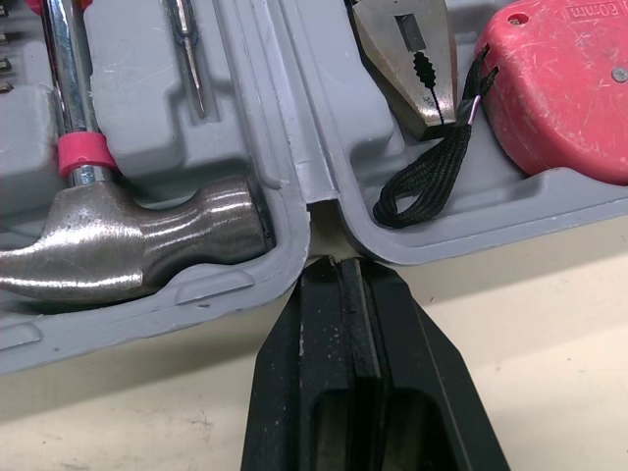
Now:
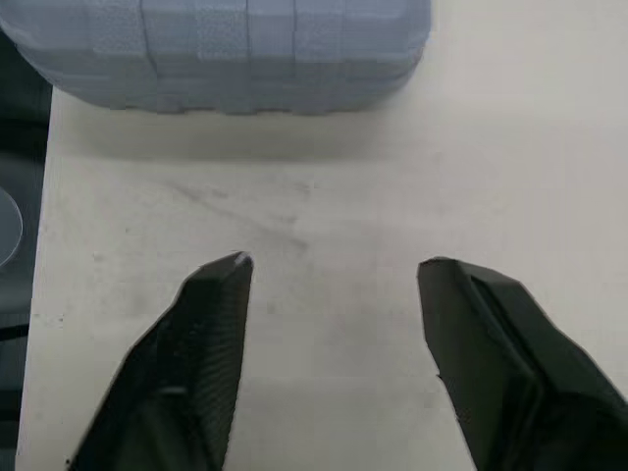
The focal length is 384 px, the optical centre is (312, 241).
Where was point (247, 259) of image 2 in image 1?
on the gripper
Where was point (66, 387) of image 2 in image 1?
out of view
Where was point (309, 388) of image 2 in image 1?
out of view
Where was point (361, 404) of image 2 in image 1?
out of view
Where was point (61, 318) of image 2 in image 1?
out of view
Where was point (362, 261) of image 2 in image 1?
out of view
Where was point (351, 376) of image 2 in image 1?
out of view
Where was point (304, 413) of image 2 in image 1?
out of view
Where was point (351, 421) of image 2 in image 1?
out of view
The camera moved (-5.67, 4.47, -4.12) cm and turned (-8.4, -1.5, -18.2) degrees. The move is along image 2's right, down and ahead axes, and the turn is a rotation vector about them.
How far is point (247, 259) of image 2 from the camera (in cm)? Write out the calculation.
Same point in image 1: it moves with the camera, so can't triangulate
Depth by eye ≈ 10.2 cm
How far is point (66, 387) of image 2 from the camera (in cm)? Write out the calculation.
Same point in image 1: out of view, so can't triangulate
Depth by eye ≈ 12.3 cm
